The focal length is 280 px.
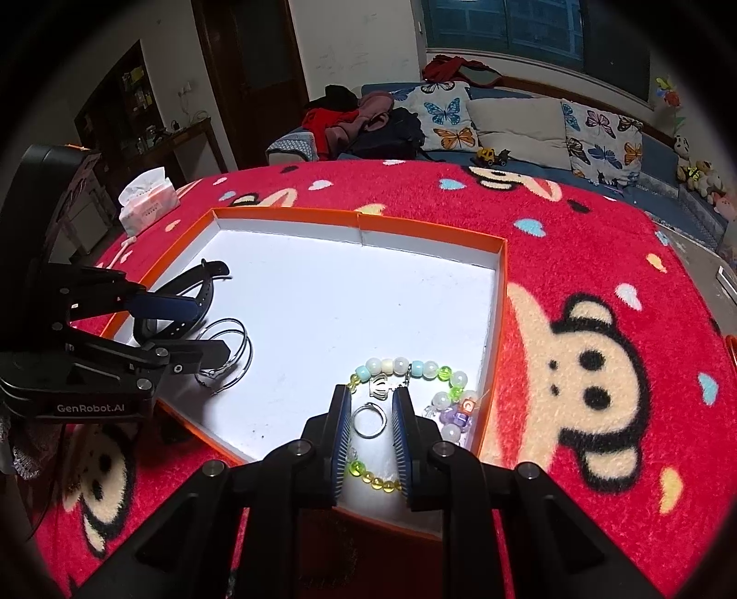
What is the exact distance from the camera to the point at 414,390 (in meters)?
0.154

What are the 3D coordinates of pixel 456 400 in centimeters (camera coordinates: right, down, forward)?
(4.5, 4.3, 13.9)

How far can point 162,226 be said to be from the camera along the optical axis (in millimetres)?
367

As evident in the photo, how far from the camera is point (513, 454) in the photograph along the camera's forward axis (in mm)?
123

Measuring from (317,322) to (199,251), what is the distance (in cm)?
19.2

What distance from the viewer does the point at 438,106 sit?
122.1cm

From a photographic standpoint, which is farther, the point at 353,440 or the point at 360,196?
the point at 360,196

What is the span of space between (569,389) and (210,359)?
0.217 meters

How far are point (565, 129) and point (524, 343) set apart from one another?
5.697ft

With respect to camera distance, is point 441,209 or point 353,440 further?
point 441,209

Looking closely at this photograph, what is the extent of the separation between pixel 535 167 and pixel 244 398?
62.54 inches

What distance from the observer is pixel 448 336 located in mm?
173

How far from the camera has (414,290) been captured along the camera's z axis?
199 millimetres

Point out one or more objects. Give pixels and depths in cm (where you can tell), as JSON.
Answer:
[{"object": "small silver ring", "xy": [367, 420]}, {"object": "tissue pack", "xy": [148, 198], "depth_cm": 35.8}, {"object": "pastel bead bracelet", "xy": [415, 369]}, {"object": "black strap", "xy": [203, 277], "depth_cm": 22.9}]

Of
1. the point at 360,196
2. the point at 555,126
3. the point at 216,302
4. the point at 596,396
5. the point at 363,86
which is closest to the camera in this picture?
the point at 596,396

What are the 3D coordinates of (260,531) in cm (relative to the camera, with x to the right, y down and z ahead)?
(-2.5, 4.8, 4.7)

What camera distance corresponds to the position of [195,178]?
91.68 inches

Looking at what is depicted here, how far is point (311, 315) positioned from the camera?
196 millimetres
